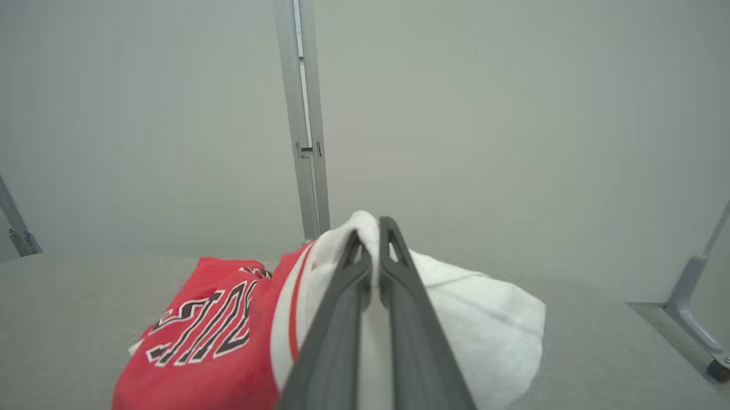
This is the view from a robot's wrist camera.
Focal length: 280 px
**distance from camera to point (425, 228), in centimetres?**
73.4

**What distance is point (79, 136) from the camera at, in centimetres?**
62.6

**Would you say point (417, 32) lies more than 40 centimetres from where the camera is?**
Yes

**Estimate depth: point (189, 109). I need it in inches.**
24.5

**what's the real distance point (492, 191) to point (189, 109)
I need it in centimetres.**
72.8

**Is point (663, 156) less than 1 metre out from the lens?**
Yes

